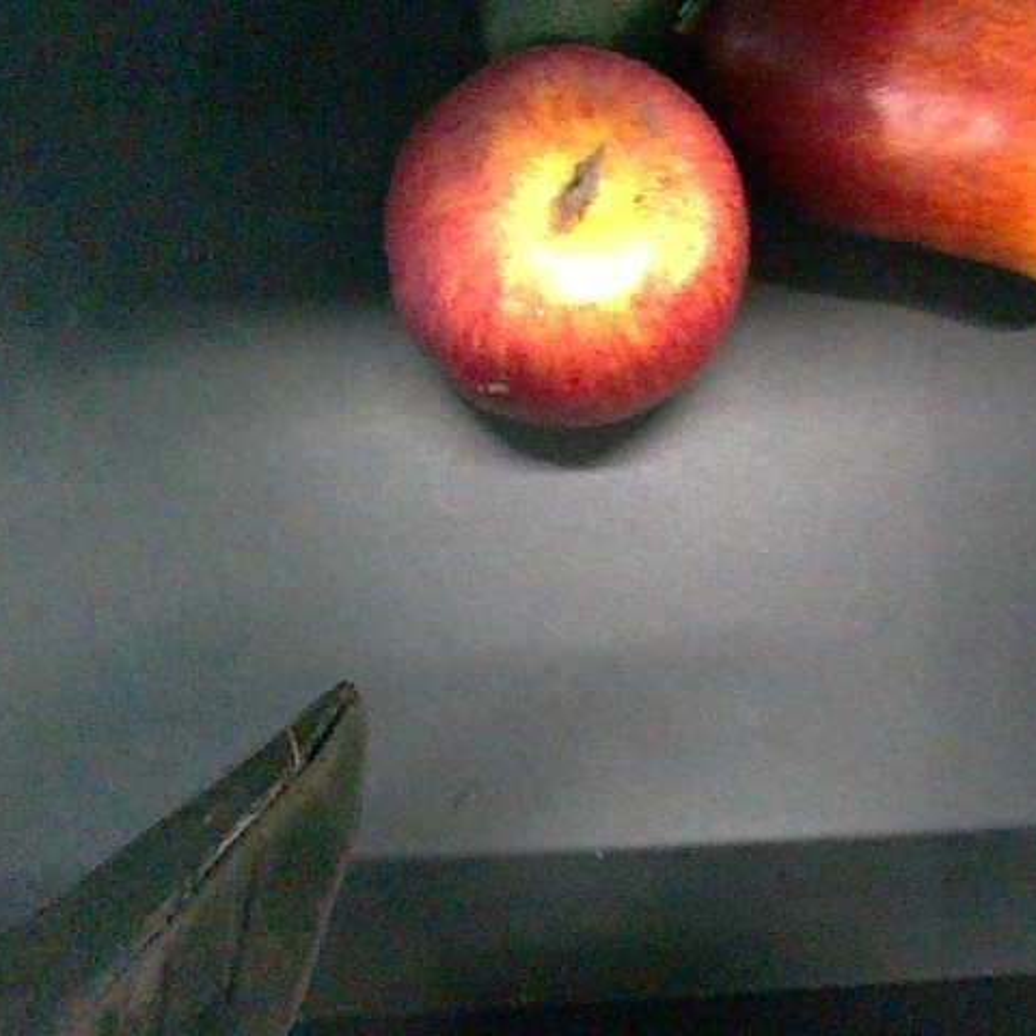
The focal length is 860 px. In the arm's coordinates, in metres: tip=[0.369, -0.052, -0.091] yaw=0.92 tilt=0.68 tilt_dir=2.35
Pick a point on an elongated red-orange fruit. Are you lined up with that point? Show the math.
Elongated red-orange fruit: at (937, 128)
Spot straight below the gripper: (622, 683)
Error right in the picture: about 0.060 m
Error up in the picture: about 0.119 m
Picture right, in the arm's axes = (cos(yaw), sin(yaw)) = (cos(0.92), sin(0.92)) = (0.606, 0.796)
Picture up, in the arm's axes = (-sin(yaw), cos(yaw)) = (-0.796, 0.606)
Move = error right * picture right + error up * picture up = 0.060 * (0.606, 0.796) + 0.119 * (-0.796, 0.606) = (-0.058, 0.120) m
Target = tip + move = (0.369, -0.052) + (-0.058, 0.120) = (0.311, 0.068) m
Length of the move = sqrt((-0.058)^2 + 0.120^2) = 0.133 m
Lined up (within 0.02 m)? 0.133 >= 0.02, so no
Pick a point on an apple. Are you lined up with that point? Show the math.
Apple: at (566, 234)
Spot straight below the gripper: (622, 683)
Error right in the picture: about -0.018 m
Error up in the picture: about 0.083 m
Picture right, in the arm's axes = (cos(yaw), sin(yaw)) = (cos(0.92), sin(0.92)) = (0.606, 0.796)
Picture up, in the arm's axes = (-sin(yaw), cos(yaw)) = (-0.796, 0.606)
Move = error right * picture right + error up * picture up = -0.018 * (0.606, 0.796) + 0.083 * (-0.796, 0.606) = (-0.077, 0.036) m
Target = tip + move = (0.369, -0.052) + (-0.077, 0.036) = (0.292, -0.016) m
Length of the move = sqrt((-0.077)^2 + 0.036^2) = 0.085 m
Lined up (within 0.02 m)? 0.085 >= 0.02, so no
